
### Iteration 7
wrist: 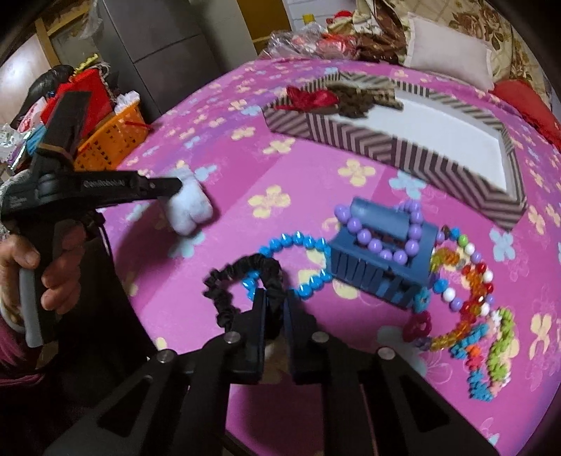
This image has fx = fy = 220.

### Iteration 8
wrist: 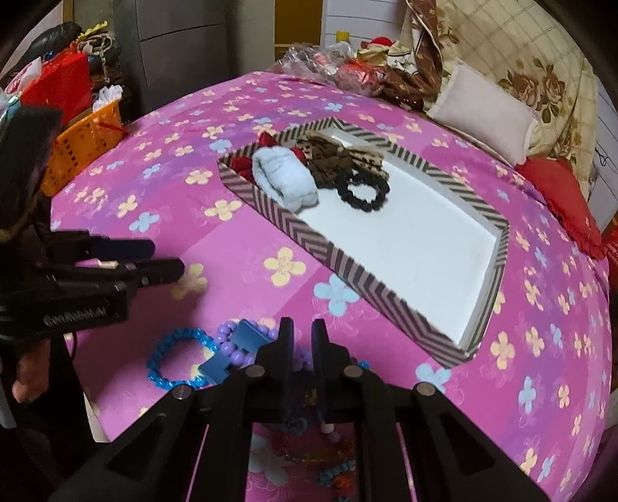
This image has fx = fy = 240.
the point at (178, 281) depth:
20.5 centimetres
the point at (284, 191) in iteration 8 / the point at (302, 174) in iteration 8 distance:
3.0 centimetres
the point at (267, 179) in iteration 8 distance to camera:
25.2 centimetres
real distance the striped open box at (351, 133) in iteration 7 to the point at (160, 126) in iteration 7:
57.7 centimetres
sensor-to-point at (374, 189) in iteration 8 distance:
28.6 centimetres
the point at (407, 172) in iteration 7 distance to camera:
17.2 centimetres
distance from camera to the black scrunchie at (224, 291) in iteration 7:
15.3 centimetres
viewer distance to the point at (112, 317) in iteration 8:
8.7 centimetres
